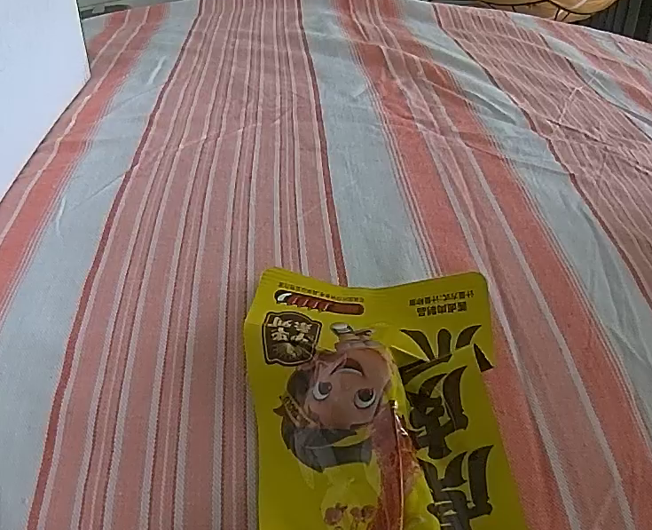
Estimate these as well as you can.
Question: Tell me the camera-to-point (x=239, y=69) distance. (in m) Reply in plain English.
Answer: Somewhere near 0.314 m.

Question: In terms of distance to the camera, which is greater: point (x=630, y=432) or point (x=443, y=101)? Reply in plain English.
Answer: Point (x=443, y=101) is the farther one.

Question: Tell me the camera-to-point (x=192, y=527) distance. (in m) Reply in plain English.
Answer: About 0.110 m.

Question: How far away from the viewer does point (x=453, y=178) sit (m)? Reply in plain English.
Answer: Approximately 0.223 m.

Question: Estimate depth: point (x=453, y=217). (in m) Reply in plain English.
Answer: The depth is 0.202 m.

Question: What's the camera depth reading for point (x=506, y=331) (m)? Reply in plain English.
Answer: Roughly 0.159 m from the viewpoint.

